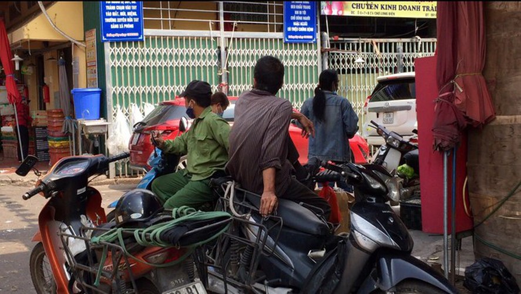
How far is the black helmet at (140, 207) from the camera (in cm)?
388.3
